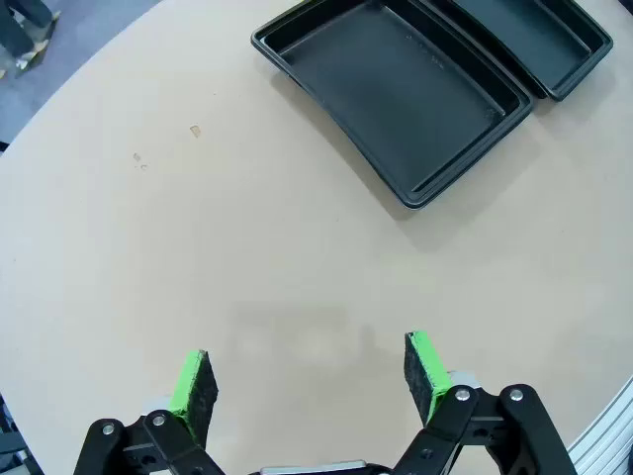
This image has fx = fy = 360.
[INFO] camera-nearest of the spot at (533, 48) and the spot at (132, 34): The spot at (533, 48)
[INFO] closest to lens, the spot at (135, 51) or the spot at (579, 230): The spot at (579, 230)
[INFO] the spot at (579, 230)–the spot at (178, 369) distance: 33.8 cm
